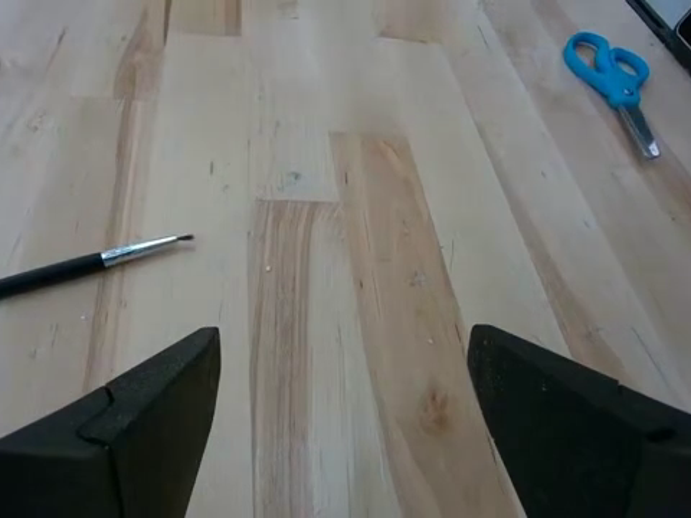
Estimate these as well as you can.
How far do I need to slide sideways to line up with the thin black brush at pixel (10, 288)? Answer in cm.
Left: 11.5 cm
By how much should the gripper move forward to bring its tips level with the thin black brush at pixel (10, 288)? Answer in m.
0.055 m
